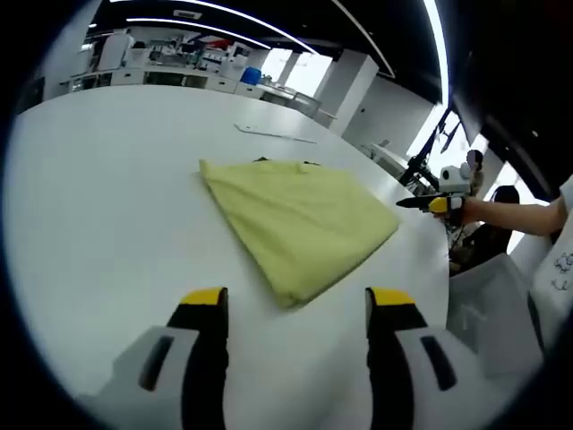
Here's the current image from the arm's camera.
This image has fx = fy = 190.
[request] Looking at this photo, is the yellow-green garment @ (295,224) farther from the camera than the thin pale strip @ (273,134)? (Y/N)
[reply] N
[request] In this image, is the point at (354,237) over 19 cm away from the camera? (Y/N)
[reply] Y
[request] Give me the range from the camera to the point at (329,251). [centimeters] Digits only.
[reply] 21.3
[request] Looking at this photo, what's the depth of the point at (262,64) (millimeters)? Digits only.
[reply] 5820
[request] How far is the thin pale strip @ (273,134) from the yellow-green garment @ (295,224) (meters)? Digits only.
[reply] 0.349
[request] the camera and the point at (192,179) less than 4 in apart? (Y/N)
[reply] N
